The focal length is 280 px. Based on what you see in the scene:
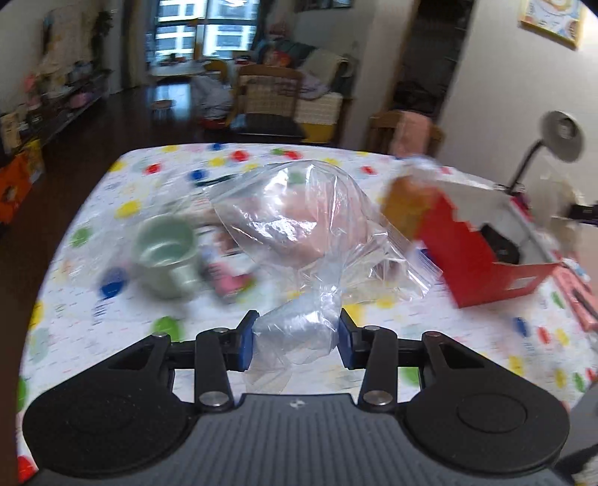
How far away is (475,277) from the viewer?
1.144ft

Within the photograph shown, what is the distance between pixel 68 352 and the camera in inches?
9.09

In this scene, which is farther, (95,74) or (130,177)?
(95,74)

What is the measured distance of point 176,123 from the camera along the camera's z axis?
2456 millimetres

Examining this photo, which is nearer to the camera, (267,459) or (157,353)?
(267,459)

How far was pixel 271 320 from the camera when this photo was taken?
0.411ft

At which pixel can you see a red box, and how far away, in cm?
[475, 254], 35.1 cm

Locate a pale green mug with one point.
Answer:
(166, 257)

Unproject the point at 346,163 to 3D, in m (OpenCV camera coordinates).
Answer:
(0.124, -0.211, 0.660)

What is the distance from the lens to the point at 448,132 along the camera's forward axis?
44.57 inches

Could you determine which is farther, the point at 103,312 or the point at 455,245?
the point at 455,245

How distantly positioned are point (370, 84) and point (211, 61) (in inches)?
102.77

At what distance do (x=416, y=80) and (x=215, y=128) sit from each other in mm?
2799

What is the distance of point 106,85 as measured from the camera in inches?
115.52

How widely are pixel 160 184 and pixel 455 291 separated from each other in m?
0.556

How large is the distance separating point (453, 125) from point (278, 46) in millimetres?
3179

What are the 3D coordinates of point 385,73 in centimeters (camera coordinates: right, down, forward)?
(71.5, -141.2, 184.4)

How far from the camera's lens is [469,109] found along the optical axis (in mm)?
967

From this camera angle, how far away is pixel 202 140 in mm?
2207
